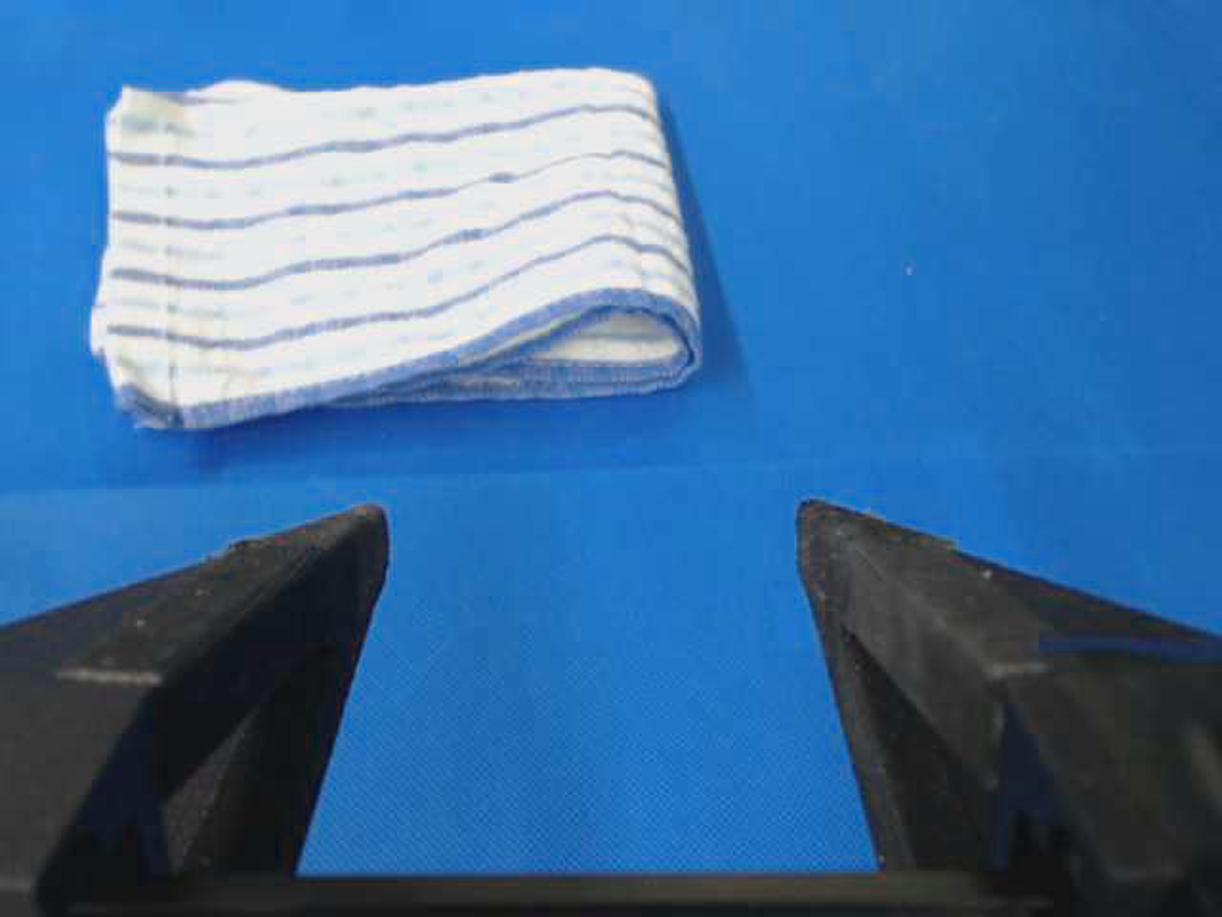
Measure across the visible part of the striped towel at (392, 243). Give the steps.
Actual size ≈ 17.4 cm
Opposite edges: (104, 261), (682, 226)
Apparent size = √((682 - 104)² + (261 - 226)²) = 579 px
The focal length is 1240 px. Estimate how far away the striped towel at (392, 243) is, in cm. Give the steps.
Depth = focal length · actual size / apparent size = 1240 · 17.4 / 579 = 37.3 cm
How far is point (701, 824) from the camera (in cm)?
27.6
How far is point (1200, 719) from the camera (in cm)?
8.0
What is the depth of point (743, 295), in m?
0.38
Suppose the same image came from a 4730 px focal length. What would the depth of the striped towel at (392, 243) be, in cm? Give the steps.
Depth = focal length · actual size / apparent size = 4730 · 17.4 / 579 = 142.1 cm
